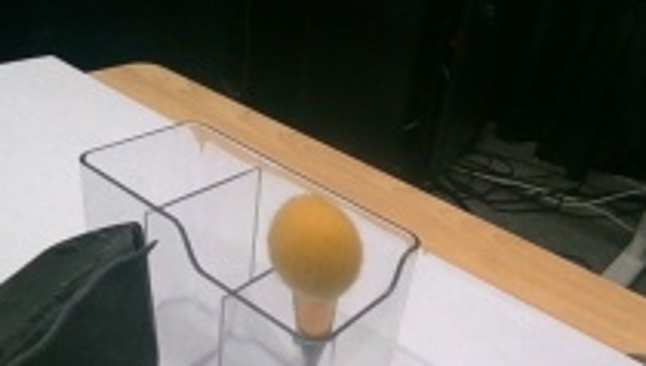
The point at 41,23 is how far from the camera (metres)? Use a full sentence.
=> The estimated depth of the point at 41,23 from the camera is 1.296 m.
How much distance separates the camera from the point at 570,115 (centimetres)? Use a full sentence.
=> The camera is separated from the point at 570,115 by 204.5 cm.
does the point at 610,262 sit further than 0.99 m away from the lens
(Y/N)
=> Y
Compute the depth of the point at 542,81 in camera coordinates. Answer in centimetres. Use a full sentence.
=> From where the picture was taken, the point at 542,81 is about 208.4 cm away.
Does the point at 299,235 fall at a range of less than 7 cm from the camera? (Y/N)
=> N
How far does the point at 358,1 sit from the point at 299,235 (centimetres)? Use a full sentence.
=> A string stretched from the point at 299,235 to the point at 358,1 would measure 152.0 cm.
